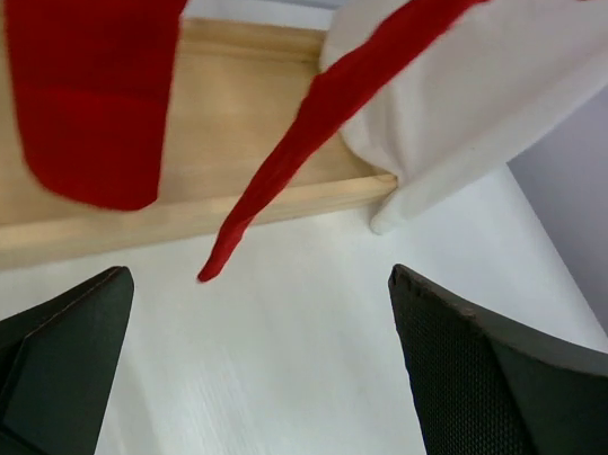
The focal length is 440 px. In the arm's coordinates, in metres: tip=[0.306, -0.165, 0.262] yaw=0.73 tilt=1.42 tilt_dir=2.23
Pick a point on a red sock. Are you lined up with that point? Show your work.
Red sock: pixel (93, 16)
Where the gripper would land, going straight down: (122, 389)
Offset right in the picture ≈ -0.074 m
Offset up in the picture ≈ 0.123 m
Picture right, in the arm's axes = (cos(yaw), sin(yaw)) = (cos(0.73), sin(0.73)) = (0.745, 0.667)
Picture up, in the arm's axes = (-sin(yaw), cos(yaw)) = (-0.667, 0.745)
Move = offset right * picture right + offset up * picture up = -0.074 * (0.745, 0.667) + 0.123 * (-0.667, 0.745) = (-0.137, 0.042) m
Target = tip + move = (0.306, -0.165) + (-0.137, 0.042) = (0.169, -0.123) m
Distance to move = sqrt((-0.137)^2 + 0.042^2) = 0.143 m
Lined up (within 0.02 m)? 0.143 >= 0.02, so no
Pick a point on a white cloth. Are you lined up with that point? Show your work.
White cloth: pixel (523, 59)
Where the gripper would land, going straight down: (122, 389)
Offset right in the picture ≈ 0.270 m
Offset up in the picture ≈ 0.266 m
Picture right, in the arm's axes = (cos(yaw), sin(yaw)) = (cos(0.73), sin(0.73)) = (0.745, 0.667)
Picture up, in the arm's axes = (-sin(yaw), cos(yaw)) = (-0.667, 0.745)
Move = offset right * picture right + offset up * picture up = 0.270 * (0.745, 0.667) + 0.266 * (-0.667, 0.745) = (0.024, 0.378) m
Target = tip + move = (0.306, -0.165) + (0.024, 0.378) = (0.330, 0.213) m
Distance to move = sqrt(0.024^2 + 0.378^2) = 0.379 m
Lined up (within 0.02 m)? 0.379 >= 0.02, so no
